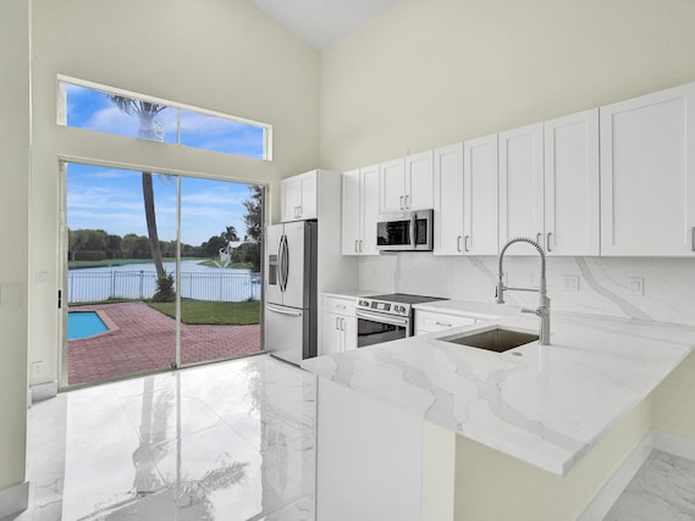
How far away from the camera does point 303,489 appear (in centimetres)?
218

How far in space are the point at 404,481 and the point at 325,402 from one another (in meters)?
0.45

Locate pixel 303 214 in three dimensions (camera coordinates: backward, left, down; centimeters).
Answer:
(-469, 53, -56)

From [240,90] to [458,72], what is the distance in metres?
2.61

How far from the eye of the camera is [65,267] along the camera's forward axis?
377 centimetres

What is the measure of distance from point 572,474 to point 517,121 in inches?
111

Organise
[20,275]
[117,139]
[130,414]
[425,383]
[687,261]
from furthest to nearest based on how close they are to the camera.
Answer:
1. [117,139]
2. [130,414]
3. [687,261]
4. [20,275]
5. [425,383]

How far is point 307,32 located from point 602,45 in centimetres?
371

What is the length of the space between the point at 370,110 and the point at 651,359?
4.06m

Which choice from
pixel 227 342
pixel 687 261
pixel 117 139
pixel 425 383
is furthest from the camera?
pixel 227 342

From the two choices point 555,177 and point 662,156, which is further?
point 555,177

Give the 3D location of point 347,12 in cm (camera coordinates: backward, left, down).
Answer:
(-479, 0, -307)

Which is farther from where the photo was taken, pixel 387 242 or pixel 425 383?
pixel 387 242

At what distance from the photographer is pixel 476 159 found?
3.25 m

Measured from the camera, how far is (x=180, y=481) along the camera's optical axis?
2.23 metres

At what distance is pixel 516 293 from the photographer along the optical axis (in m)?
3.39

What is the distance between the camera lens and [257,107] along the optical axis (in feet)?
16.2

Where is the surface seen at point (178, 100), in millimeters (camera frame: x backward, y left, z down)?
(-4333, 1885, -1789)

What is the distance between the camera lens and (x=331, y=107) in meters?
5.39

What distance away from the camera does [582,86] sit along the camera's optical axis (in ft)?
9.81

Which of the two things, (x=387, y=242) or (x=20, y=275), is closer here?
(x=20, y=275)

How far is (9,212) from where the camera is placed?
76.8 inches

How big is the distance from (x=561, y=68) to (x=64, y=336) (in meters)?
5.06
